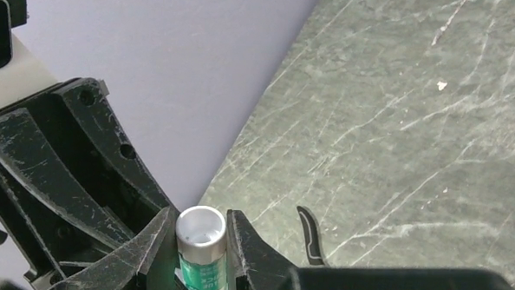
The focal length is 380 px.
What is the separation between the fingertips and the white glue stick (cm)? Answer in JSON. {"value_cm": 1.0}
